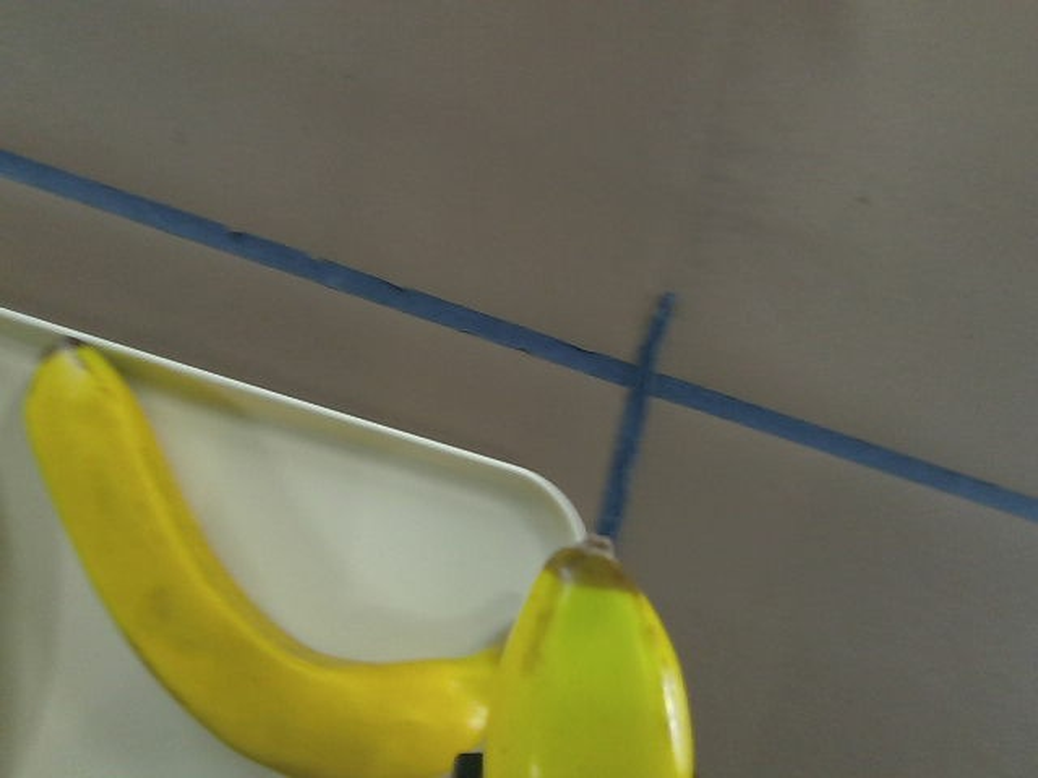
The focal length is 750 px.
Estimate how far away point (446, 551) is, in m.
0.278
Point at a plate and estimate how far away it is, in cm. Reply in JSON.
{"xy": [386, 543], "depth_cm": 27.5}
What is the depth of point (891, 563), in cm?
31.6
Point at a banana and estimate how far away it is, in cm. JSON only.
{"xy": [589, 704], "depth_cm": 14.9}
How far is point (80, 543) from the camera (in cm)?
24.2
